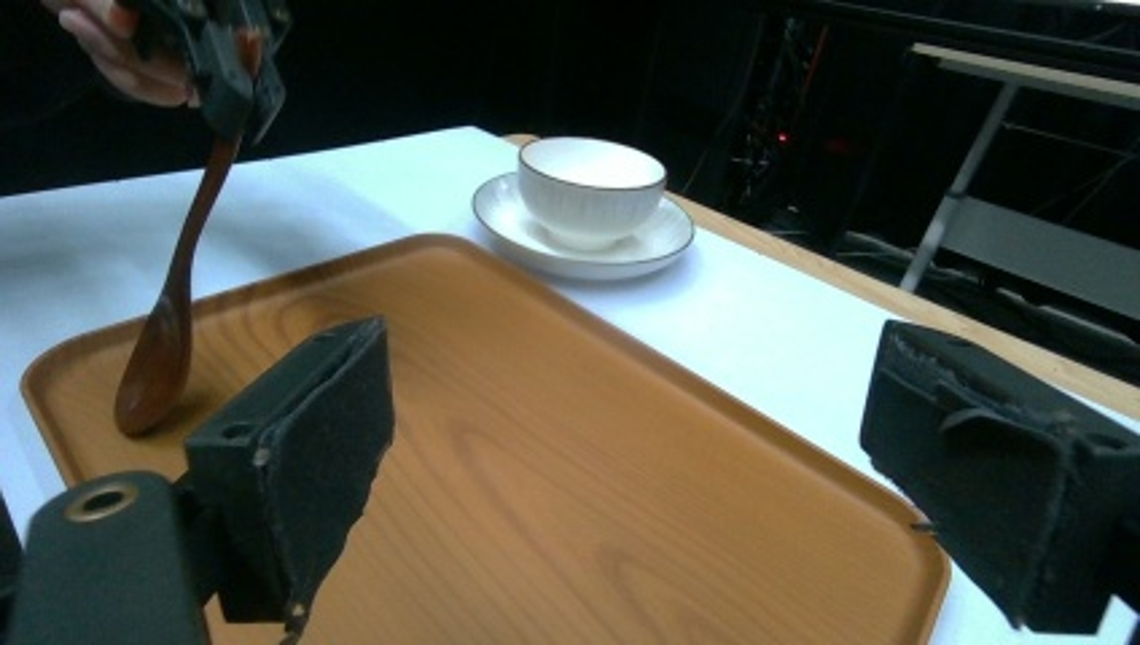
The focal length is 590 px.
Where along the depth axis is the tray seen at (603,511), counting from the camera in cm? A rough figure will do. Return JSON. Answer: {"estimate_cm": 26}
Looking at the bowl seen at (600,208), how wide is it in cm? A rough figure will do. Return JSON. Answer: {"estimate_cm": 10}
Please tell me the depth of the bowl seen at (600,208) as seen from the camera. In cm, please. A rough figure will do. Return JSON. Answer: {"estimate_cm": 41}
